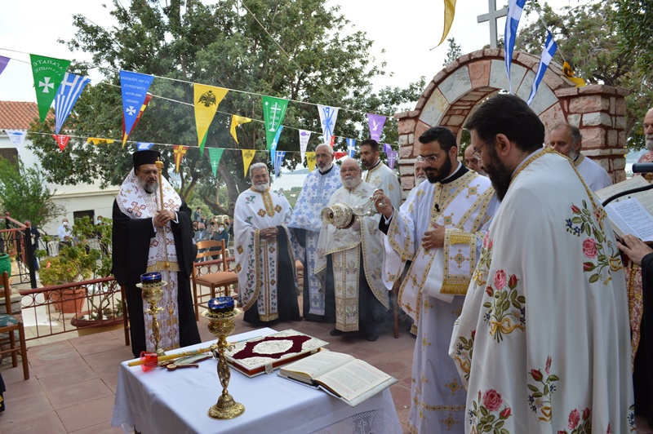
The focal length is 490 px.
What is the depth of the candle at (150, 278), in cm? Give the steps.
Edge pixels: (140, 278), (162, 277)
True size ≈ 11.5 cm
Apparent size = √((162 - 140)² + (278 - 277)²) = 22 px
Distance from the camera = focal length · true size / apparent size = 490 · 11.5 / 22 = 256.1 cm
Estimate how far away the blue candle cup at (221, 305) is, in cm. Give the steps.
Edge pixels: (207, 305), (234, 303)
True size ≈ 10.6 cm
Apparent size = √((234 - 207)² + (305 - 303)²) = 27 px
Distance from the camera = focal length · true size / apparent size = 490 · 10.6 / 27 = 192.4 cm
